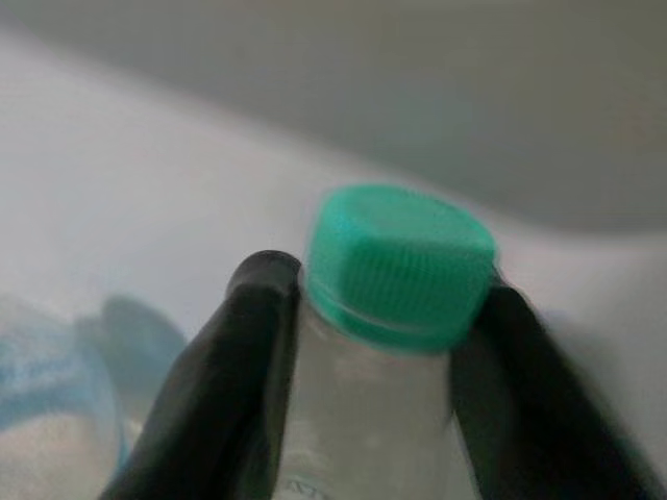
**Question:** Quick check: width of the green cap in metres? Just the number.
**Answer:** 0.031

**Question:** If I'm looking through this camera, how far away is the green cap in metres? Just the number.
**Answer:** 0.064

